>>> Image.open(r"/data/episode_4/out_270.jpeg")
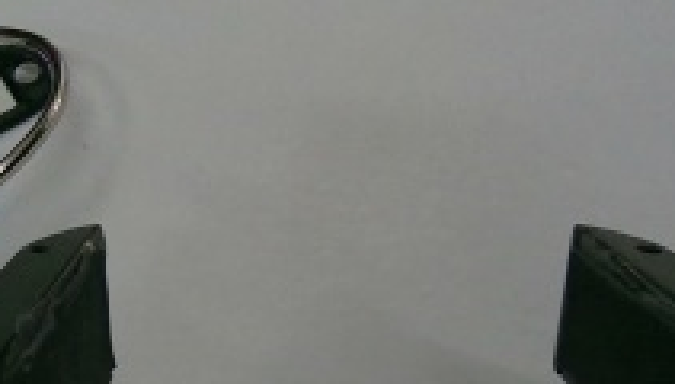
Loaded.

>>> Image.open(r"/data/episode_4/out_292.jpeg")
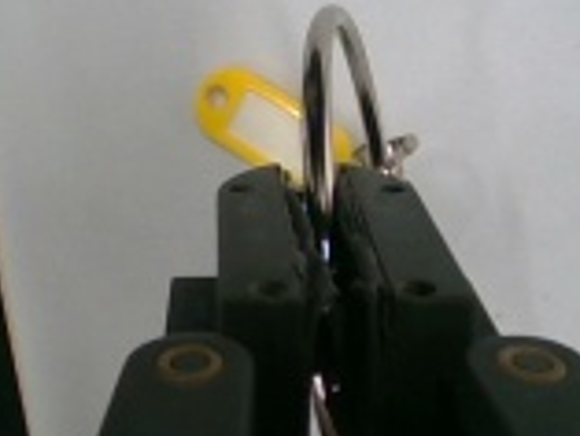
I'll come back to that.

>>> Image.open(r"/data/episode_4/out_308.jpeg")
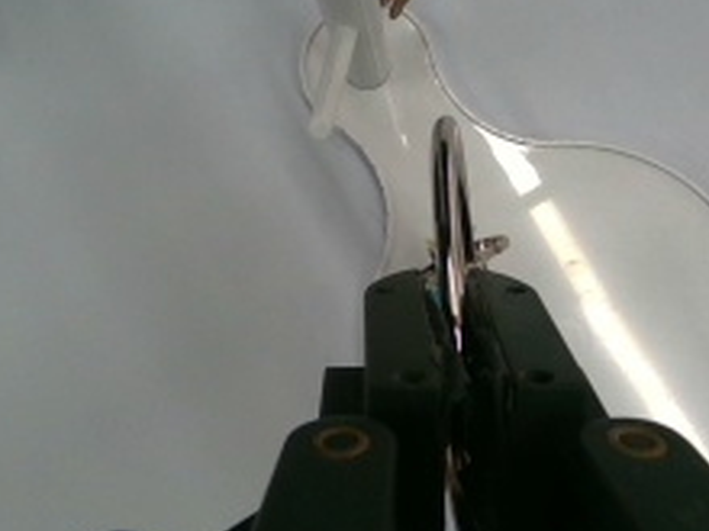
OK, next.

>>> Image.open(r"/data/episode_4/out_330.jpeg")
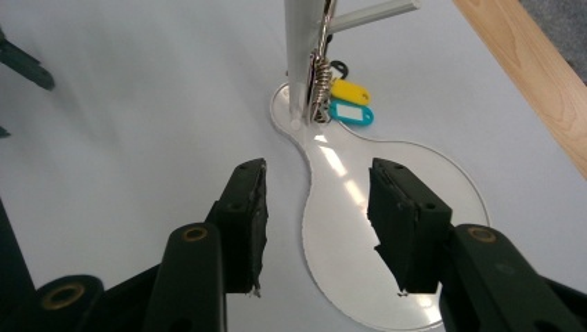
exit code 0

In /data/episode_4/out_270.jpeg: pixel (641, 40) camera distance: 174 millimeters
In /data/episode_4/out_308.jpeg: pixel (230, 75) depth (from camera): 322 millimeters
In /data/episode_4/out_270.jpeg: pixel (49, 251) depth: 80 millimeters
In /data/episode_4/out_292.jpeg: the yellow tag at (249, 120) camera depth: 225 millimeters
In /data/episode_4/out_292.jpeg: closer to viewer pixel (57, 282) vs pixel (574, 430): pixel (574, 430)
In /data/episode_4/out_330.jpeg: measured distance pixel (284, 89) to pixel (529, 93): 263 millimeters
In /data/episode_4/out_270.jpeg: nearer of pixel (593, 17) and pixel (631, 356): pixel (631, 356)
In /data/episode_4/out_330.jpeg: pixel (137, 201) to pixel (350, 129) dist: 218 millimeters
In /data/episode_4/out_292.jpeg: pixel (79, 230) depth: 236 millimeters
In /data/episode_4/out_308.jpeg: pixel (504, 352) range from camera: 85 millimeters
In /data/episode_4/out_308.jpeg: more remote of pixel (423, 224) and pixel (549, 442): pixel (423, 224)
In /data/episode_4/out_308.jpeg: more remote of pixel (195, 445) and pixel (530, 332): pixel (195, 445)
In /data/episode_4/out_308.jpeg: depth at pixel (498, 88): 308 millimeters
